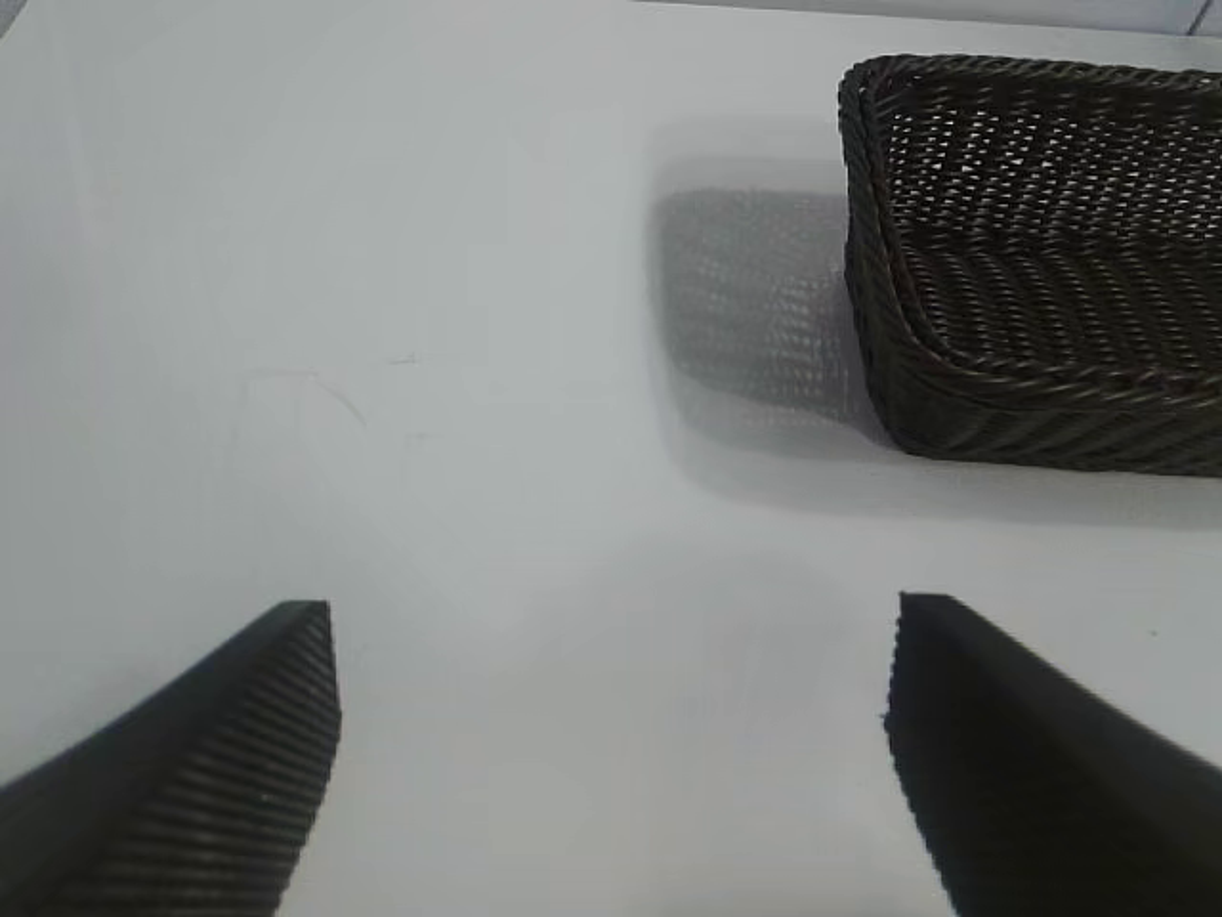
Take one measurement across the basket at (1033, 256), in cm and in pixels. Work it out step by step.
True size ≈ 19.2 cm
Edge pixels: (1031, 62), (1031, 463)
Size in pixels = 463 - 62 = 401 px
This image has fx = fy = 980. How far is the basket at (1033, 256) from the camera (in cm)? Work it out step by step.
Depth = focal length × true size / size in pixels = 980 × 19.2 / 401 = 46.9 cm
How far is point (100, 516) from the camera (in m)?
0.395
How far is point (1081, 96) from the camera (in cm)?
47.4
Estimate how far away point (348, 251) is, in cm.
49.7
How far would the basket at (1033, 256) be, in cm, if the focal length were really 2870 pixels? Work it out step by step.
Depth = focal length × true size / size in pixels = 2870 × 19.2 / 401 = 137.4 cm
